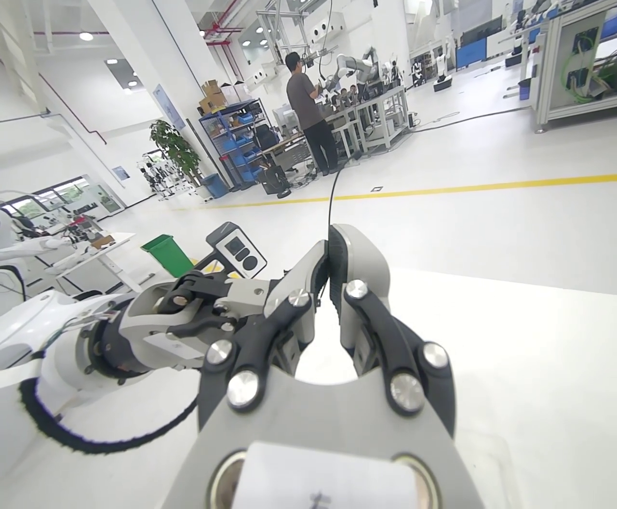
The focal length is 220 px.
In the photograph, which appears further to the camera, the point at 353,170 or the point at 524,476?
the point at 353,170

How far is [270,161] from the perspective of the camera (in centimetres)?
378.6

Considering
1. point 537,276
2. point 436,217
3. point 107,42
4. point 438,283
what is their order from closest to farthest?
1. point 438,283
2. point 537,276
3. point 436,217
4. point 107,42

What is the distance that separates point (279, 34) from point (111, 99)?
4.737 meters

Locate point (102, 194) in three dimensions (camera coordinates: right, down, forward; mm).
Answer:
(-5522, -1088, 5301)

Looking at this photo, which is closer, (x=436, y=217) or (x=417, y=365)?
(x=417, y=365)

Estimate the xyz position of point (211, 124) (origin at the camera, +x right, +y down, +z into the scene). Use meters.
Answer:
(-2.281, -2.248, 4.227)

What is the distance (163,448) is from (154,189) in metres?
6.748

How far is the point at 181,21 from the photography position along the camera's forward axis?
12.249 ft

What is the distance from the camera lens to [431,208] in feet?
5.949

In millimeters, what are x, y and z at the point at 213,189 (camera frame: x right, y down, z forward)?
(-2584, -1101, 4860)

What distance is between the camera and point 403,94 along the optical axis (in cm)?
373.4

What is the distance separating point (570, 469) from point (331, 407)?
0.976 ft

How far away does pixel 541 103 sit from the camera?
2.136m

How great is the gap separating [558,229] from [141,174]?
25.328 ft

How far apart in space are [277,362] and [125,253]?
5.026 metres

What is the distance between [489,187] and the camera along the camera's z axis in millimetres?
1748

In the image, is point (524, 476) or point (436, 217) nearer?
point (524, 476)

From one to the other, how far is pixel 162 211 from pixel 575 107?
7.170 metres

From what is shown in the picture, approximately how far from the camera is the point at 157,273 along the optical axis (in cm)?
262.5

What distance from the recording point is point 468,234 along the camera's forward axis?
4.643 feet

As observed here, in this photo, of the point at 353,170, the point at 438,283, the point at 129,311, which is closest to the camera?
the point at 129,311

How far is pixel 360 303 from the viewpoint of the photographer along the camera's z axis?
81 millimetres
